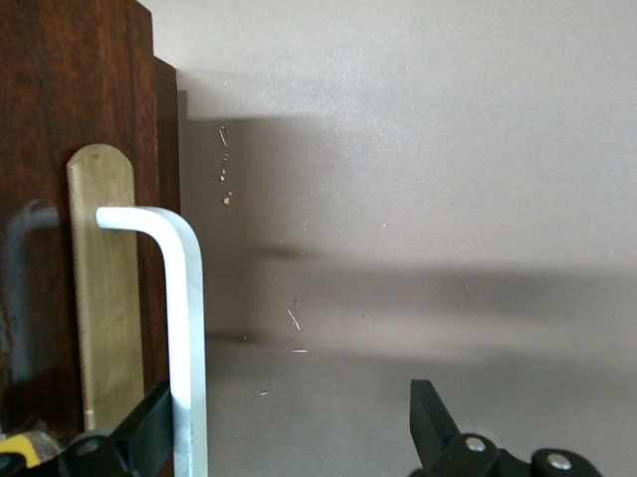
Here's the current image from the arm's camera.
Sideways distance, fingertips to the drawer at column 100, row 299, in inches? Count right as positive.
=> -3.0
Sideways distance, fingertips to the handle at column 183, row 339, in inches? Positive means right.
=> -1.5
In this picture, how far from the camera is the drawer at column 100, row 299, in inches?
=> 6.0
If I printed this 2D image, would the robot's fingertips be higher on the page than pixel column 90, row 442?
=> yes
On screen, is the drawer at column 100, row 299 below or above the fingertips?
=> above
